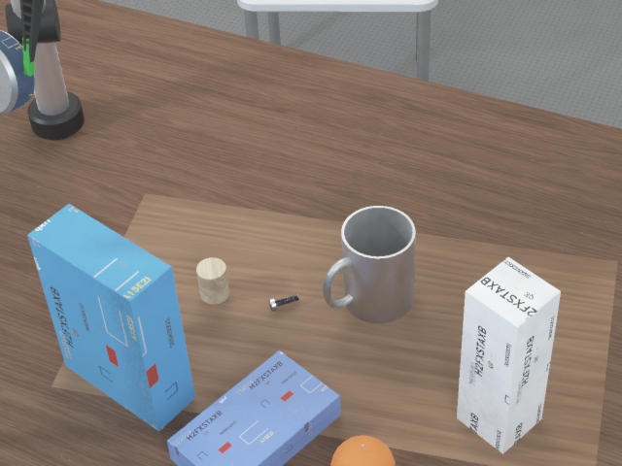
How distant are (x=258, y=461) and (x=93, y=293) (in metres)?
0.24

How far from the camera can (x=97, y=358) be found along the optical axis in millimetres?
1369

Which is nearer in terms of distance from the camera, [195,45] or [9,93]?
[9,93]

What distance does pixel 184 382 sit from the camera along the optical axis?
54.04 inches

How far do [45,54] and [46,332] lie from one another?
1.270ft

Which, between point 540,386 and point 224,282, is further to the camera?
point 224,282

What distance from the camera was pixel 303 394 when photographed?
4.460 feet

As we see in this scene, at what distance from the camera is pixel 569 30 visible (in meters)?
3.33

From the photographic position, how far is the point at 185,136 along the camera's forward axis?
1724mm

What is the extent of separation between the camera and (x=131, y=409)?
1392 mm

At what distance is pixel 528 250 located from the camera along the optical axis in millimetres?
1545

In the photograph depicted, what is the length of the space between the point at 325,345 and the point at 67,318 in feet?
0.98

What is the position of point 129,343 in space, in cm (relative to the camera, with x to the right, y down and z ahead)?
(-18.6, 11.3, 128.4)

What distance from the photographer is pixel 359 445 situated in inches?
50.48

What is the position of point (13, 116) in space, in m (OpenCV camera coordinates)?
(-0.421, -0.164, 1.769)

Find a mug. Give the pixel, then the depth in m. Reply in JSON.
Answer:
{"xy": [375, 277], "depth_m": 1.416}

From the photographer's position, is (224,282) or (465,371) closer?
(465,371)

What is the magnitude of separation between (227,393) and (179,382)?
5.4 centimetres
